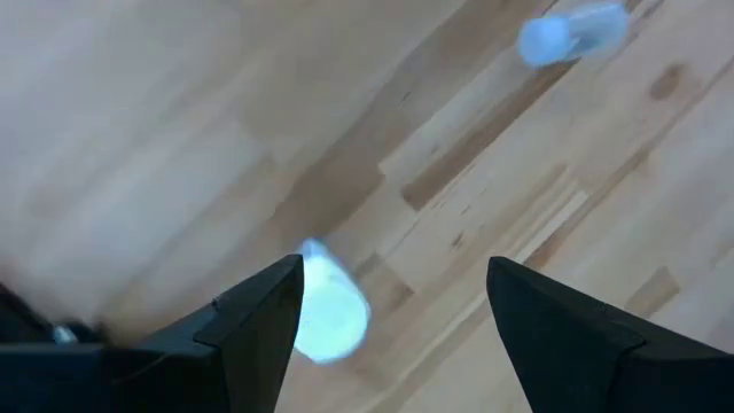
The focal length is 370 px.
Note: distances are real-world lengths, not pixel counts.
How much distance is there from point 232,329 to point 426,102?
9.09 inches

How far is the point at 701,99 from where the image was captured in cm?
30.5

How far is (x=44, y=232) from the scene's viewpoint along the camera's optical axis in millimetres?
227

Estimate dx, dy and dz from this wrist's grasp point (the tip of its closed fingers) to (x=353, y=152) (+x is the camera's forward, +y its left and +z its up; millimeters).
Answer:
(148, 21, 59)

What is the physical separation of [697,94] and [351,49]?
0.947ft

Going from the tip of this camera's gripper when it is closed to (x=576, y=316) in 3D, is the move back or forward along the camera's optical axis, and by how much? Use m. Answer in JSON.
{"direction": "back", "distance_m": 0.040}

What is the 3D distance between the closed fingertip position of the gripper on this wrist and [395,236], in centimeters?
15.9

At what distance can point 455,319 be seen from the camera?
284 millimetres

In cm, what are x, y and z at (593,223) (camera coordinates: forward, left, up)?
(29.8, -18.1, -1.1)

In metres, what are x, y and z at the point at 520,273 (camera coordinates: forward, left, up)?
(0.092, -0.037, -0.016)

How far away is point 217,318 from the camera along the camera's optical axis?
67mm

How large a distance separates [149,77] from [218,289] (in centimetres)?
14.2

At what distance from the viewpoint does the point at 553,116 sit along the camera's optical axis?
282 mm

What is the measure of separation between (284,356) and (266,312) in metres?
0.020

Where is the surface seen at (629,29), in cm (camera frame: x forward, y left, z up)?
(28.6, -20.2, 14.1)

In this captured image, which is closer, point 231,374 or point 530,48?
point 231,374

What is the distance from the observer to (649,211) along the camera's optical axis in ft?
1.005

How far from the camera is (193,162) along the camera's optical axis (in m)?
0.239

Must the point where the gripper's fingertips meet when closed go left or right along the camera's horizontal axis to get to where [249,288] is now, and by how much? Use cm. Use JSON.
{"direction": "left", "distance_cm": 3.6}

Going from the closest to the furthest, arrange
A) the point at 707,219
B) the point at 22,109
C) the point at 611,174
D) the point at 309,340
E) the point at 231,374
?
the point at 231,374
the point at 309,340
the point at 22,109
the point at 611,174
the point at 707,219

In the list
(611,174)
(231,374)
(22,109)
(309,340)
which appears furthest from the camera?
(611,174)

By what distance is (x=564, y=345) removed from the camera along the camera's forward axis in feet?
0.239

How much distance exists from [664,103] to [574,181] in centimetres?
10.2

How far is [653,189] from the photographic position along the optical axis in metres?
0.305

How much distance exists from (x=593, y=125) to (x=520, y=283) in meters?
0.258

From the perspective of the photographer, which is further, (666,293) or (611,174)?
(666,293)

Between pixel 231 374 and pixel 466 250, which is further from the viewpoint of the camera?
pixel 466 250
